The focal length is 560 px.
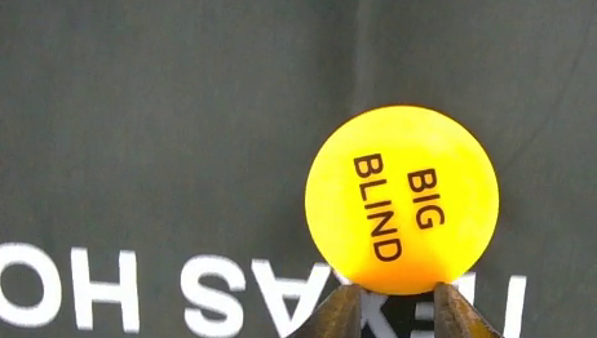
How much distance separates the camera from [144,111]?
0.498ft

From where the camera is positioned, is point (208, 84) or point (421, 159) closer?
point (421, 159)

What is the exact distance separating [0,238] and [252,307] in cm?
6.9

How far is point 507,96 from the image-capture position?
0.441 feet

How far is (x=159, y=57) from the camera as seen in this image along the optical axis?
149 millimetres

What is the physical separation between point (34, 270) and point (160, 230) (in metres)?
0.04

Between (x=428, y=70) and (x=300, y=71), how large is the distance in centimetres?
3.1

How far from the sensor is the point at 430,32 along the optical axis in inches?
5.35

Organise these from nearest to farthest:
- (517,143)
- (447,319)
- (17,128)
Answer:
1. (447,319)
2. (517,143)
3. (17,128)

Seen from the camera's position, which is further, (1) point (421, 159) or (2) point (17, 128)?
(2) point (17, 128)

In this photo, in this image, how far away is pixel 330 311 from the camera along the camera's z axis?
0.381 feet

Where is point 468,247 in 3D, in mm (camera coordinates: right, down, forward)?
(40, 18, 127)

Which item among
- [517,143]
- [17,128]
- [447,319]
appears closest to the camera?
[447,319]

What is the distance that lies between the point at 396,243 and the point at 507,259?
3.5 centimetres

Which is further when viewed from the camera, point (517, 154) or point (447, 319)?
point (517, 154)

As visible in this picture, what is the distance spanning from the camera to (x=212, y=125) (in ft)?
0.49

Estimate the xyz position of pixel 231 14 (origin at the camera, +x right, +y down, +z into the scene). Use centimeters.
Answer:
(-1.5, -3.7, 14.4)

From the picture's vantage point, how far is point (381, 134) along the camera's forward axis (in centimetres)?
12.7

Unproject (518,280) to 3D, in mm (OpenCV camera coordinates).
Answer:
(58, 29, 140)

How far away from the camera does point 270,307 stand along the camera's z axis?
6.04 inches

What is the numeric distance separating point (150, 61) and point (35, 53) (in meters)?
0.03

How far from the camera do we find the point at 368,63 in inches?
5.50
